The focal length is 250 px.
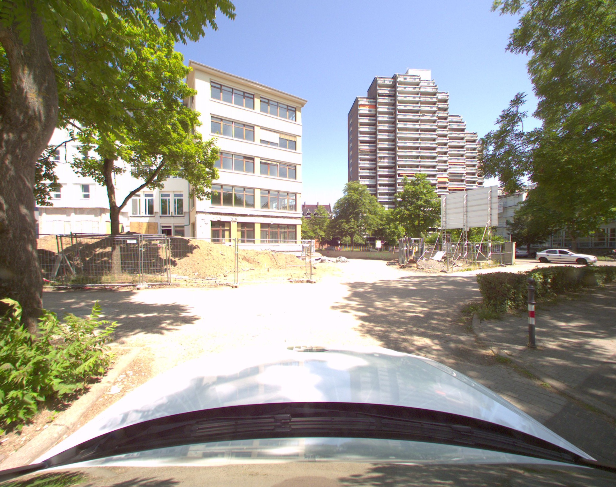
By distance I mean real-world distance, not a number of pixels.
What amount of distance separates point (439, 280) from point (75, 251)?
20974 mm

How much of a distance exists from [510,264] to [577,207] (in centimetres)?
1311

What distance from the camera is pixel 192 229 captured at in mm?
31227

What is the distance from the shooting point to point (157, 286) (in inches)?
382

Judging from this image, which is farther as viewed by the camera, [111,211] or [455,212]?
[455,212]

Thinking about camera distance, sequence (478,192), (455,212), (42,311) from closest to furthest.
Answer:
(42,311) → (478,192) → (455,212)

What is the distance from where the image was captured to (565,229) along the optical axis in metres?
37.1

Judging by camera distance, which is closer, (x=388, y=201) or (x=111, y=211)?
(x=111, y=211)

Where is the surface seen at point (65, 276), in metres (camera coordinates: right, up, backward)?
(-11.04, -1.48, -11.17)

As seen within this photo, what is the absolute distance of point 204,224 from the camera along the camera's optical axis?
27.5 metres

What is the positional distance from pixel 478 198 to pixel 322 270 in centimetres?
1685

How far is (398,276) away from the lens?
1503 centimetres

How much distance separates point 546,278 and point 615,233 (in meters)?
45.6

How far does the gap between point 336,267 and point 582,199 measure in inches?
590

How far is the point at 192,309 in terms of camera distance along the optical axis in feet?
21.4

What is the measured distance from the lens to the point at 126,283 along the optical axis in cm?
968

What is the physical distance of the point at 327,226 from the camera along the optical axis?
1760 inches

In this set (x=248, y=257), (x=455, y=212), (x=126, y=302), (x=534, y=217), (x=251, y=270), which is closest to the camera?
(x=126, y=302)

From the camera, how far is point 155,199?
105 ft

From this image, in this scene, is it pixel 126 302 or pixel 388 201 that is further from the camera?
pixel 388 201

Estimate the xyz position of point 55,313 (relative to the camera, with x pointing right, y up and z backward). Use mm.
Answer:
(-2319, -630, -2244)

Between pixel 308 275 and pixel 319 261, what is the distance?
517 inches

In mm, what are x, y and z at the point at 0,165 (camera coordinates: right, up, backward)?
(-3225, 803, -2587)
